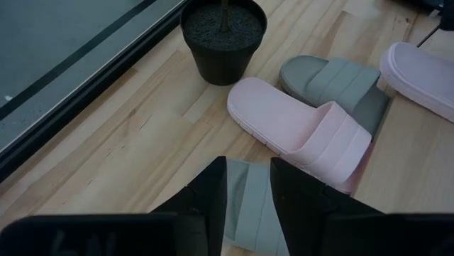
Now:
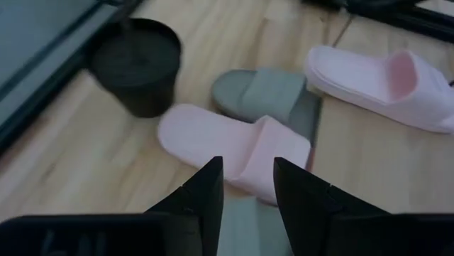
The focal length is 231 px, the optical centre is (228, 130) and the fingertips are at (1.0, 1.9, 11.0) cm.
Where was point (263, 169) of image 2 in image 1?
[320, 150]
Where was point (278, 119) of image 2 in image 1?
[344, 108]
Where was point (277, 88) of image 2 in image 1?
[347, 79]
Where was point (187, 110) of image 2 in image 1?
[256, 84]
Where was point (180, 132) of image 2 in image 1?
[247, 102]
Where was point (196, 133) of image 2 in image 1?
[262, 105]
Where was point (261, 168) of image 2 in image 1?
[319, 148]
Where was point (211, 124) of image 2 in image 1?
[275, 101]
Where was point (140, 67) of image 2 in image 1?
[225, 36]
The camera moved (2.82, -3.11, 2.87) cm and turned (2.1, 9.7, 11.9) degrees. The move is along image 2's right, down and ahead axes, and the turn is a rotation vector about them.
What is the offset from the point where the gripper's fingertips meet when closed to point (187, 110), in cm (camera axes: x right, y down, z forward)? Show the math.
Same point in image 1: (256, 84)
Lens distortion: small
With the camera's turn undone = (256, 84) rotated by (-2.1, -9.7, -11.9) degrees = (208, 92)
Parallax in x = 208 - 187 = 21 px
Pixels from centre = 208 - 228 = -20 px
Depth = (focal length × move right - pixels from centre × move ahead) / parallax = (231 × 2.82 - (-20) × 2.87) / 21 = (651.42 - (-57.4)) / 21 = 708.82 / 21 = 33.8 cm
Right of the camera = (x - centre x) × depth / focal length = (187 - 228) × 33.8 / 231 = -6.0 cm
Down from the camera = (y - centre y) × depth / focal length = (110 - 130) × 33.8 / 231 = -2.9 cm
Offset = (right, down, depth) - fingertips = (-6.0, -2.9, 33.8) - (1.0, 1.9, 11.0) = (-7.0, -4.8, 22.8) cm
Would the fingertips close on that exact spot? no
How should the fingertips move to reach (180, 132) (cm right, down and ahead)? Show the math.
Same point in image 1: (247, 102)
Lens distortion: small
With the camera's turn undone = (247, 102) rotated by (-2.1, -9.7, -11.9) degrees = (203, 111)
Parallax in x = 203 - 180 = 23 px
Pixels from centre = 203 - 228 = -25 px
Depth = (focal length × move right - pixels from centre × move ahead) / parallax = (231 × 2.82 - (-25) × 2.87) / 23 = (651.42 - (-71.75)) / 23 = 723.17 / 23 = 31.4 cm
Right of the camera = (x - centre x) × depth / focal length = (180 - 228) × 31.4 / 231 = -6.5 cm
Down from the camera = (y - centre y) × depth / focal length = (132 - 130) × 31.4 / 231 = 0.3 cm
Offset = (right, down, depth) - fingertips = (-6.5, 0.3, 31.4) - (1.0, 1.9, 11.0) = (-7.5, -1.6, 20.4) cm
Would the fingertips close on that exact spot? no
